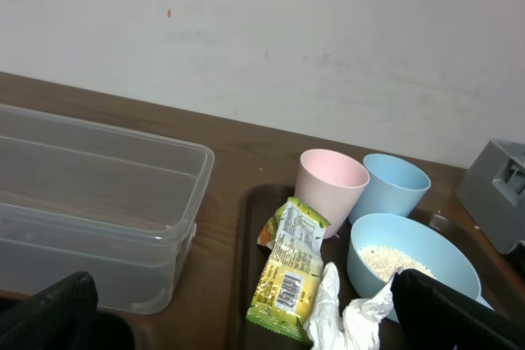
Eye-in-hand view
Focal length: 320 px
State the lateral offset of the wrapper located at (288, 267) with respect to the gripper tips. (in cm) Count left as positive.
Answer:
-3.7
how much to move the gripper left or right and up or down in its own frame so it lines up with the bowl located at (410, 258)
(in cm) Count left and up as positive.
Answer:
(-18.0, -16.0)
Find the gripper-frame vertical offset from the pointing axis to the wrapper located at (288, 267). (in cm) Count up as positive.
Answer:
-12.3
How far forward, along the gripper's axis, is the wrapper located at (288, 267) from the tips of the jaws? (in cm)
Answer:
14.3
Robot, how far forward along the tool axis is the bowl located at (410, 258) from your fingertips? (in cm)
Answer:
19.8
